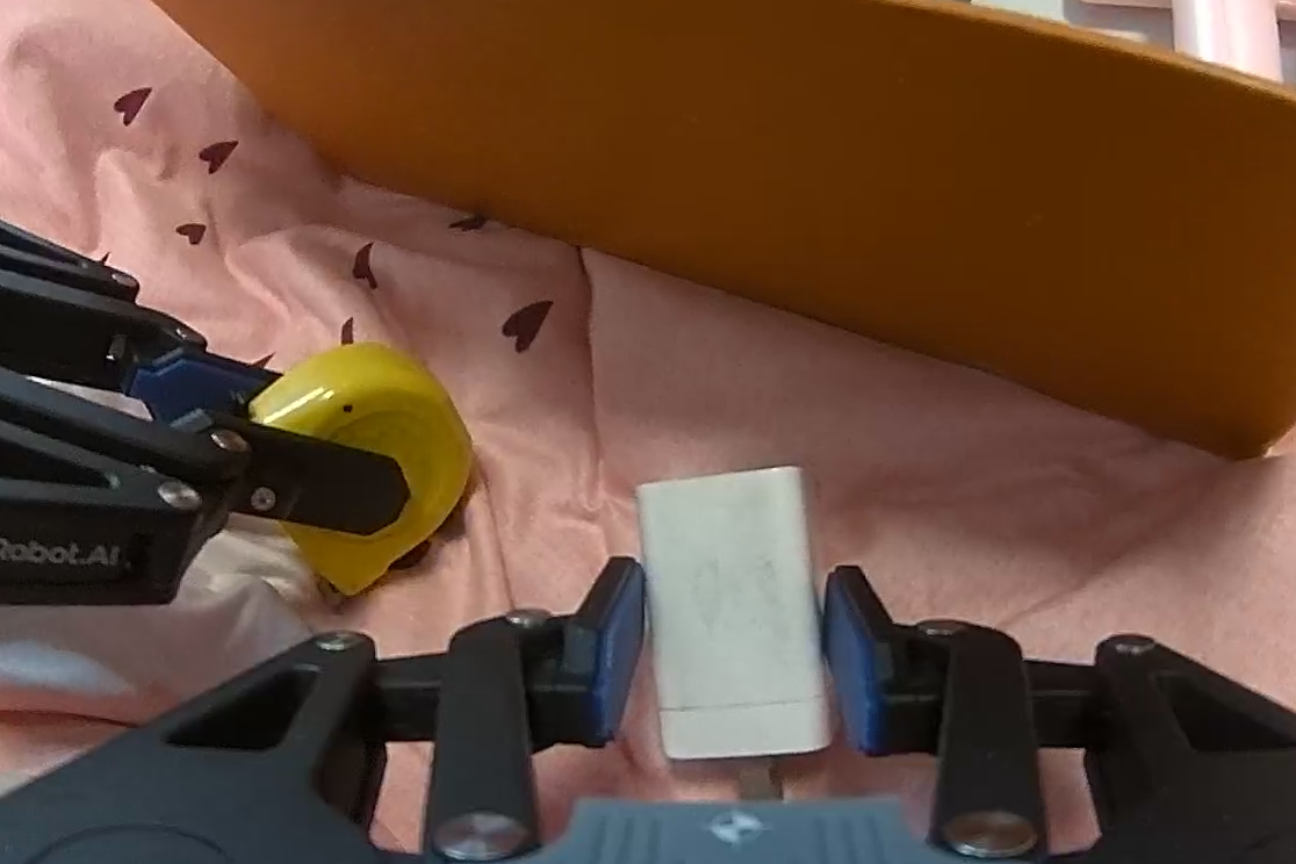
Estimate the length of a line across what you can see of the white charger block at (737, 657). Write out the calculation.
True span ~ 4.9 cm
Edges: (719, 474), (747, 757)
Apparent span = sqrt((747 - 719)**2 + (757 - 474)**2) = 284 px
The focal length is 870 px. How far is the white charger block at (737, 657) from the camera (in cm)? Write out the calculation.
Depth = focal length * true span / apparent span = 870 * 4.9 / 284 = 15.0 cm
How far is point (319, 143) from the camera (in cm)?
25.3
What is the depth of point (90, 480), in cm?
10.3
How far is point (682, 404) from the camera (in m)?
0.207
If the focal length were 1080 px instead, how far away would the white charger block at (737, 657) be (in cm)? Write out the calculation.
Depth = focal length * true span / apparent span = 1080 * 4.9 / 284 = 18.6 cm
